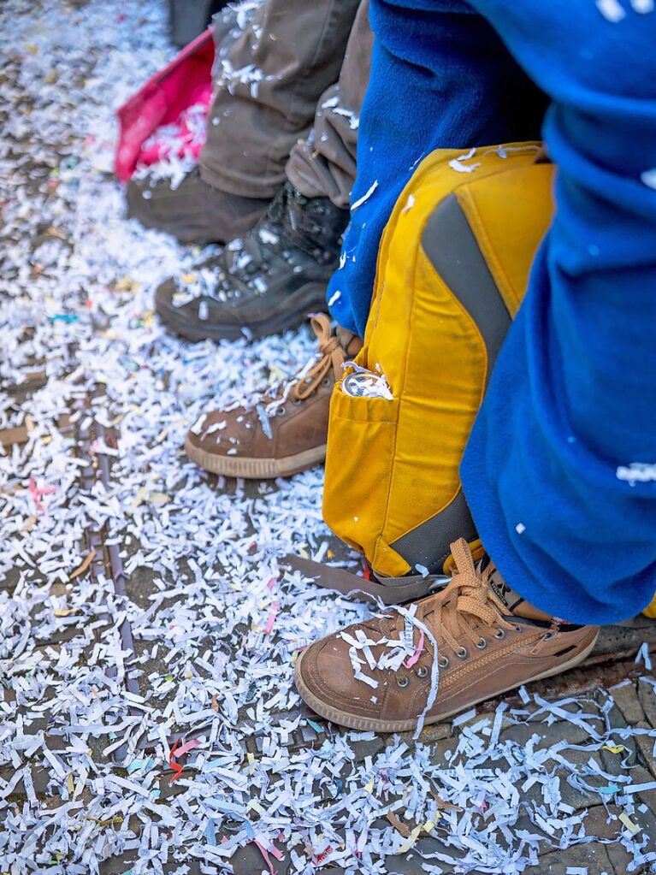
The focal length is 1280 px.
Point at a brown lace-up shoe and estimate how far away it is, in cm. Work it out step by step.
Position in the image: (437, 654)
Edge pixels: (298, 691), (597, 629)
Size in the image = √((597 − 298)² + (691 − 629)²) = 305 px
Actual size ≈ 29.0 cm
Distance from the camera = focal length × actual size / size in the image = 1280 × 29.0 / 305 = 121.7 cm
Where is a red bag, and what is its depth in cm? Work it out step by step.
Position in the image: (164, 106)
Edge pixels: (115, 173), (211, 31)
Size in the image = √((211 − 115)² + (173 − 31)²) = 171 px
Actual size ≈ 24.5 cm
Distance from the camera = focal length × actual size / size in the image = 1280 × 24.5 / 171 = 183.4 cm
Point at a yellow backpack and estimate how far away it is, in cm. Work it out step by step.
Position in the image: (432, 359)
Edge pixels: (369, 591), (488, 150)
Size in the image = √((488 − 369)² + (591 − 150)²) = 457 px
Actual size ≈ 40.1 cm
Distance from the camera = focal length × actual size / size in the image = 1280 × 40.1 / 457 = 112.3 cm
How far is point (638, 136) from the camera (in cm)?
91.4
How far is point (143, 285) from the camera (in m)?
1.69
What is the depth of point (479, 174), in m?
1.07
